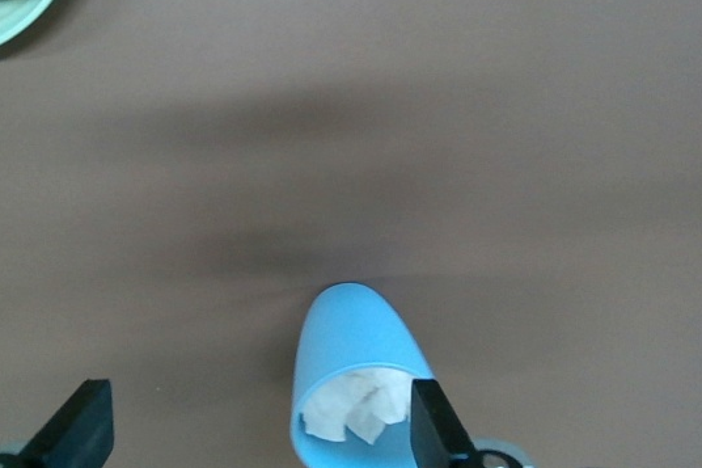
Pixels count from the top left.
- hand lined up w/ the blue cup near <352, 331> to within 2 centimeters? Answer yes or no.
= No
